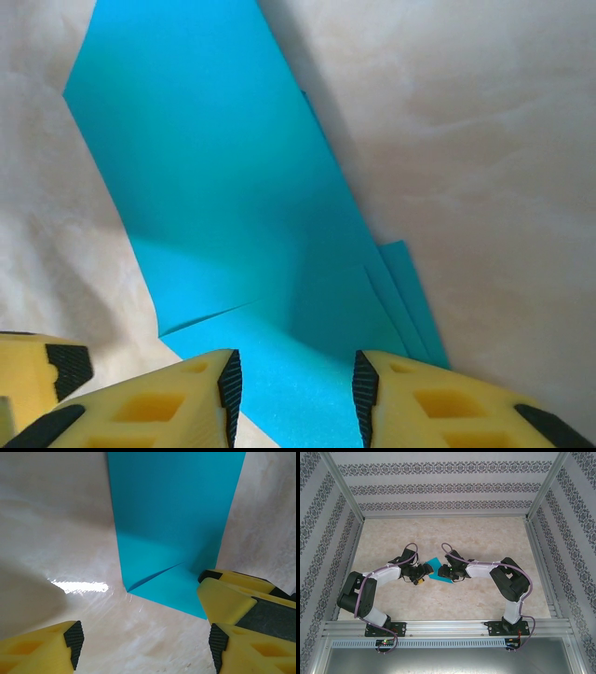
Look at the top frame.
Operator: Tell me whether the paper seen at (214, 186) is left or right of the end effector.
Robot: Going by the photo, left.
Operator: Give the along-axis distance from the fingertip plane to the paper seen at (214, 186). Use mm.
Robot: That'd be 35 millimeters.
